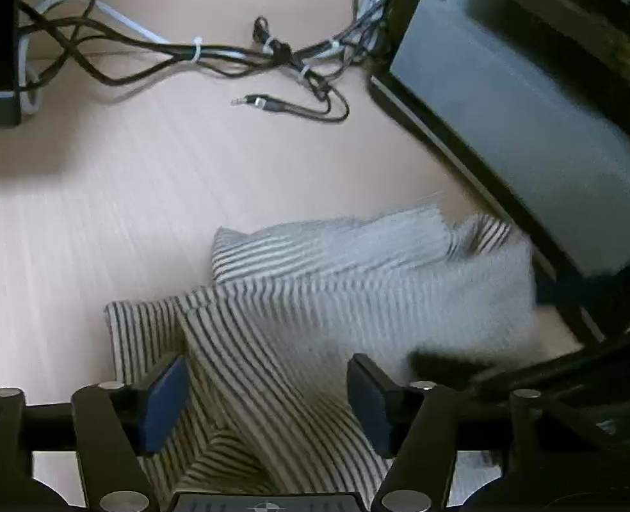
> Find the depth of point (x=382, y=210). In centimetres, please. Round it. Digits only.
36
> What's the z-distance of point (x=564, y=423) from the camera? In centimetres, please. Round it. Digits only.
8
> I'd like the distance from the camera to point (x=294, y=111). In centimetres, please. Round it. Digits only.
41
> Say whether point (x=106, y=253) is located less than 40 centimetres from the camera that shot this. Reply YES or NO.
YES
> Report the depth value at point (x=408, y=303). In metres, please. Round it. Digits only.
0.21
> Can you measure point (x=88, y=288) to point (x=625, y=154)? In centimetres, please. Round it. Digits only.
37
